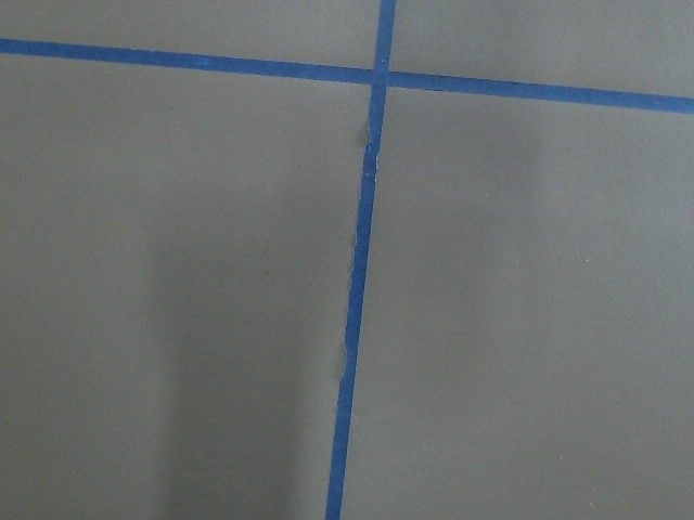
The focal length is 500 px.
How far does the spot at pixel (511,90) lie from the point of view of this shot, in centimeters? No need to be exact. About 34 cm
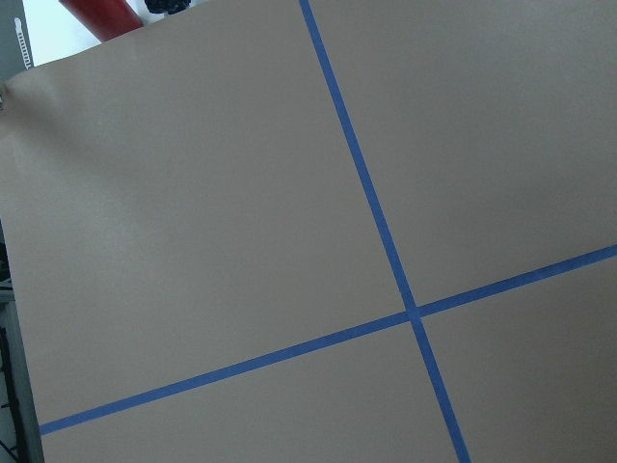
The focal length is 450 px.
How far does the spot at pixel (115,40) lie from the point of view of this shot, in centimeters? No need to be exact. About 52 cm
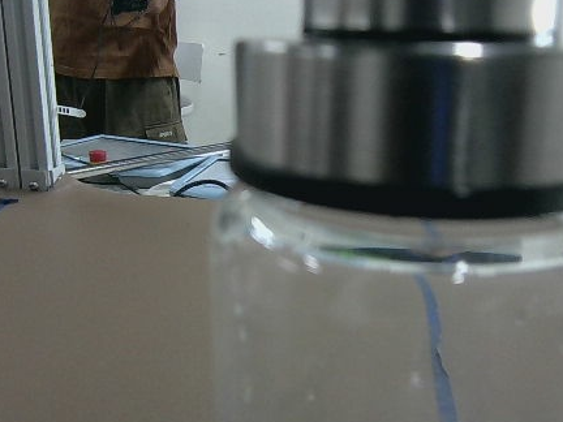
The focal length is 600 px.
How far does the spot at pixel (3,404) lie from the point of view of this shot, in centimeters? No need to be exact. About 31 cm
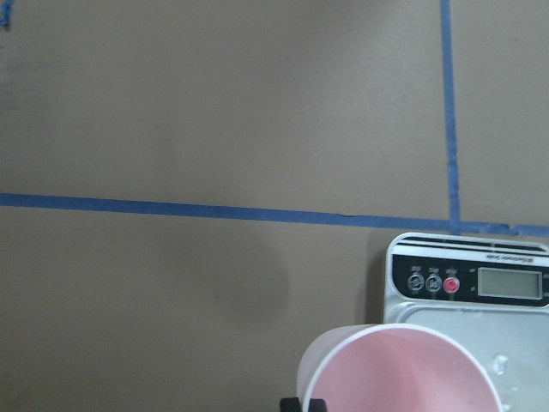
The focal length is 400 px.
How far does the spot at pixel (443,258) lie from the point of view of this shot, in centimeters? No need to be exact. About 32 cm
